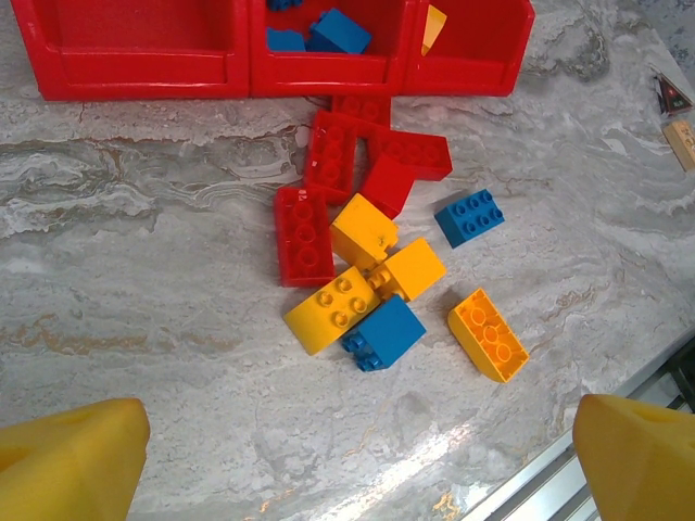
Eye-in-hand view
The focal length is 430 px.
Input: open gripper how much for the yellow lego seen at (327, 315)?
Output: ~3.1cm
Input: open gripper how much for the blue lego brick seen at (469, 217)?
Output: ~3.1cm
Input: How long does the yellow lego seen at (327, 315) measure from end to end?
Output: ~5.8cm
